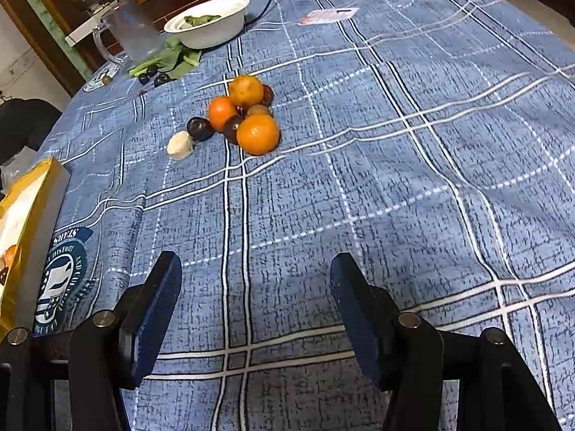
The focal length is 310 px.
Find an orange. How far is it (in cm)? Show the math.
Location: (257, 134)
Edges: (236, 134), (279, 134)
Span in pixels = 279 - 236 = 43 px
True span: about 3.5 cm
Distance from the camera = focal length * true span / span in pixels = 310 * 3.5 / 43 = 25.2 cm
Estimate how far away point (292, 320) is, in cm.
15.6
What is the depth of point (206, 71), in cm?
41.1
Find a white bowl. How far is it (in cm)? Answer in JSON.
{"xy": [201, 37], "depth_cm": 45.4}
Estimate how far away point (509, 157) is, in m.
0.16
